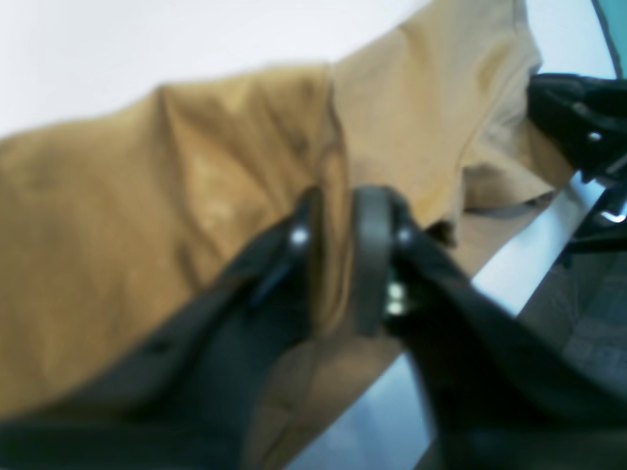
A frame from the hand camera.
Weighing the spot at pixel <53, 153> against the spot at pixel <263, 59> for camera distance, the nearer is the spot at pixel <53, 153>.
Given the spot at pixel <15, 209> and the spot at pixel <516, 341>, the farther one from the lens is the spot at pixel <15, 209>.
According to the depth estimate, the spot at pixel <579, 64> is 13.6 inches from the camera.
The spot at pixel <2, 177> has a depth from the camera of 5.3 inches.
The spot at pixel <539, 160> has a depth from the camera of 10.9 inches.
